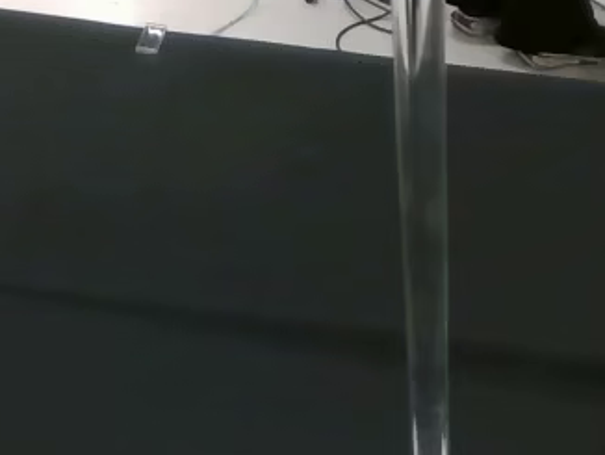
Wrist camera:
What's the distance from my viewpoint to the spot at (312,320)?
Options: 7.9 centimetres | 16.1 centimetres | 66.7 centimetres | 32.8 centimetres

66.7 centimetres

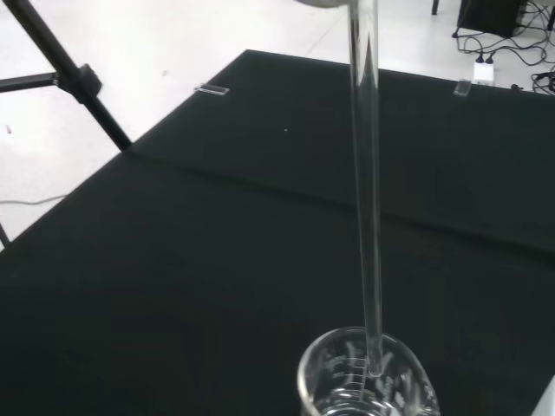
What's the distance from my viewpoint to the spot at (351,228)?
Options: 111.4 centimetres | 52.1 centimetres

52.1 centimetres

